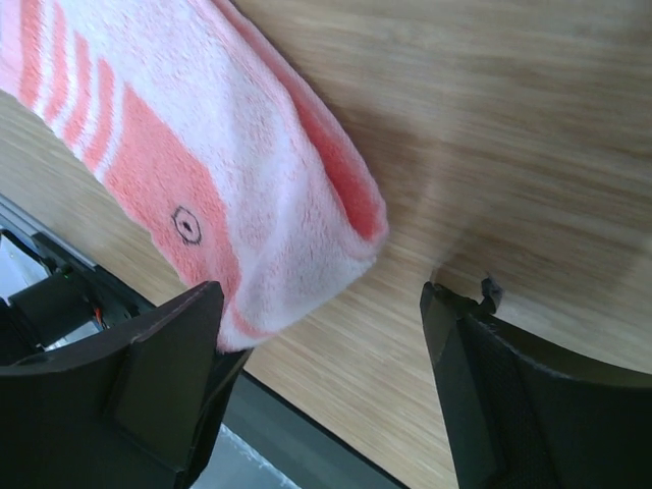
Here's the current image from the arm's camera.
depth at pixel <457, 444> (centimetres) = 10.7
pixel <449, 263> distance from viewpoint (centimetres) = 14.1
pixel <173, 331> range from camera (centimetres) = 10.1
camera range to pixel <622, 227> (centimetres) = 10.3
